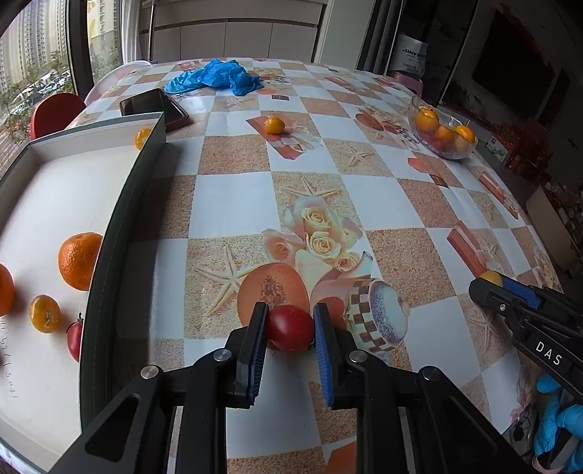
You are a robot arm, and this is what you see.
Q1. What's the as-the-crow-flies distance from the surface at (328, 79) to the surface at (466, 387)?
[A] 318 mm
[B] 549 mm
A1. B

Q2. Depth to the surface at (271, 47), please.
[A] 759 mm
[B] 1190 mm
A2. B

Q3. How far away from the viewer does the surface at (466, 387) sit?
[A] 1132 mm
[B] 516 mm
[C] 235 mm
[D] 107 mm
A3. D

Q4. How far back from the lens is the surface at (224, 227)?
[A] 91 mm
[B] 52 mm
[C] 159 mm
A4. C

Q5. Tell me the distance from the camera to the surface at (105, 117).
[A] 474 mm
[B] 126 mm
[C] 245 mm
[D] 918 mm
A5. C

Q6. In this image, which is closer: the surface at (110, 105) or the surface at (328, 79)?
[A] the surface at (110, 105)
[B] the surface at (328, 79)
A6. A

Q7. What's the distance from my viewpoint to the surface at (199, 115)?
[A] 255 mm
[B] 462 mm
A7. A

